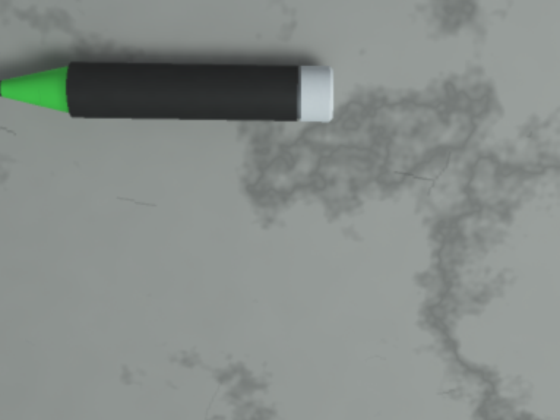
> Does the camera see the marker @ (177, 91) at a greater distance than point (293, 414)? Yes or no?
no
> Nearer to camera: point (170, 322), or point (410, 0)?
point (410, 0)
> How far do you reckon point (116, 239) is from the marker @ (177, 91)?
6.1 cm
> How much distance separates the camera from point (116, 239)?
30.8 cm
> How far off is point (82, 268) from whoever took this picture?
31.3 cm
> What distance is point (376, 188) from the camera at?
30.0 cm
